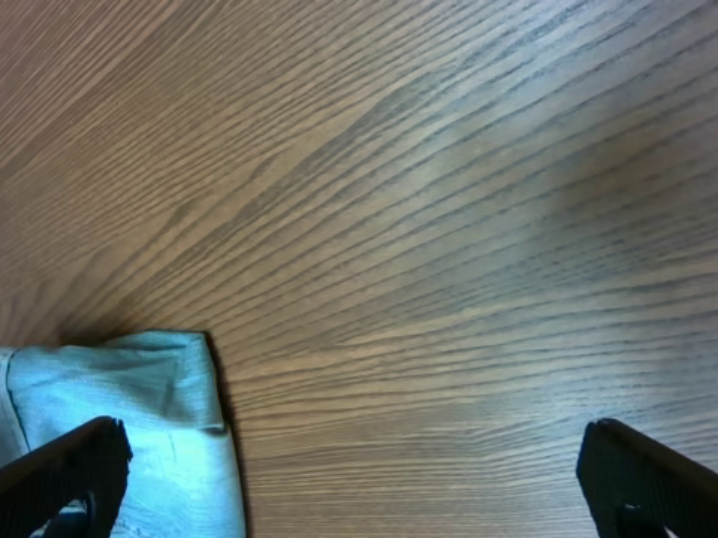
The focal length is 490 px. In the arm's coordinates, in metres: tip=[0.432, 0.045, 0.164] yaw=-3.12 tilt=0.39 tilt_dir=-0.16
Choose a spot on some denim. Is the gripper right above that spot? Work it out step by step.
Denim: pixel (33, 390)
Spot straight below the gripper: (482, 224)
Gap right in the picture ≈ -0.290 m
Gap up in the picture ≈ -0.140 m
Picture right, in the arm's axes = (cos(yaw), sin(yaw)) = (cos(-3.12), sin(-3.12)) = (-1.000, -0.022)
Picture up, in the arm's axes = (-sin(yaw), cos(yaw)) = (0.022, -1.000)
Move = gap right × picture right + gap up × picture up = -0.290 × (-1.000, -0.022) + (-0.140) × (0.022, -1.000) = (0.287, 0.146) m
Goal = tip + move = (0.432, 0.045) + (0.287, 0.146) = (0.719, 0.191) m
Length of the move = √(0.287² + 0.146²) = 0.322 m
Lined up (within 0.02 m)? 0.322 ≥ 0.02, so no
